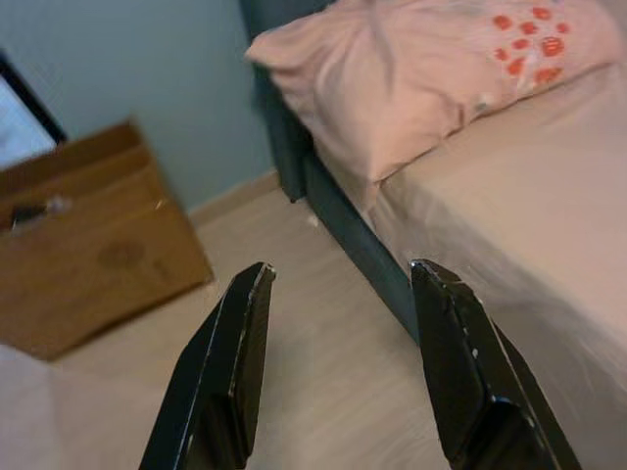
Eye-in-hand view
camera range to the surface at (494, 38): 60.9 cm
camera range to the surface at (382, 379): 83.2 cm
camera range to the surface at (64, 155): 75.8 cm
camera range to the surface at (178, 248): 82.0 cm
